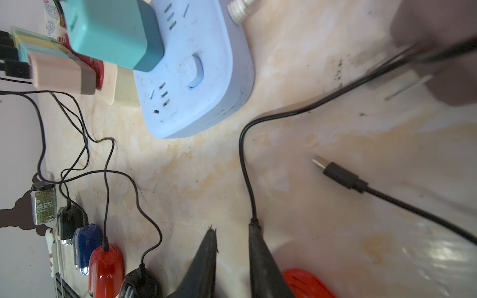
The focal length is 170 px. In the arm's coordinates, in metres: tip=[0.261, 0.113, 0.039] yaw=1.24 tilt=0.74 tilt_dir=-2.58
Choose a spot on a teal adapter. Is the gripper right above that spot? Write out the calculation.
Teal adapter: pixel (113, 30)
Where the gripper would land: (257, 218)
Offset right in the image ~ -0.058 m
Offset up in the image ~ 0.110 m
Image right, in the arm's axes = (cos(yaw), sin(yaw)) = (cos(1.24), sin(1.24)) = (0.325, 0.946)
Image up, in the arm's axes = (-sin(yaw), cos(yaw)) = (-0.946, 0.325)
Move = offset right * image right + offset up * image up = -0.058 * (0.325, 0.946) + 0.110 * (-0.946, 0.325) = (-0.123, -0.019) m
Goal = tip + move = (0.261, 0.113) + (-0.123, -0.019) = (0.138, 0.094) m
Length of the move = sqrt((-0.123)**2 + (-0.019)**2) = 0.124 m
Lined up (within 0.02 m)? 0.124 >= 0.02, so no
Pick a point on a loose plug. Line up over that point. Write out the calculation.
Loose plug: pixel (337, 177)
Where the gripper would land: (257, 218)
Offset right in the image ~ 0.048 m
Offset up in the image ~ 0.036 m
Image right, in the arm's axes = (cos(yaw), sin(yaw)) = (cos(1.24), sin(1.24)) = (0.325, 0.946)
Image up, in the arm's axes = (-sin(yaw), cos(yaw)) = (-0.946, 0.325)
Move = offset right * image right + offset up * image up = 0.048 * (0.325, 0.946) + 0.036 * (-0.946, 0.325) = (-0.018, 0.057) m
Goal = tip + move = (0.261, 0.113) + (-0.018, 0.057) = (0.243, 0.170) m
Length of the move = sqrt((-0.018)**2 + 0.057**2) = 0.060 m
Lined up to begin with (within 0.02 m)? 0.060 >= 0.02, so no
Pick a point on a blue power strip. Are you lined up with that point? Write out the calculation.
Blue power strip: pixel (196, 77)
Where the gripper would land: (257, 218)
Offset right in the image ~ -0.024 m
Offset up in the image ~ 0.088 m
Image right, in the arm's axes = (cos(yaw), sin(yaw)) = (cos(1.24), sin(1.24)) = (0.325, 0.946)
Image up, in the arm's axes = (-sin(yaw), cos(yaw)) = (-0.946, 0.325)
Move = offset right * image right + offset up * image up = -0.024 * (0.325, 0.946) + 0.088 * (-0.946, 0.325) = (-0.091, 0.006) m
Goal = tip + move = (0.261, 0.113) + (-0.091, 0.006) = (0.170, 0.119) m
Length of the move = sqrt((-0.091)**2 + 0.006**2) = 0.091 m
Lined up (within 0.02 m)? 0.091 >= 0.02, so no
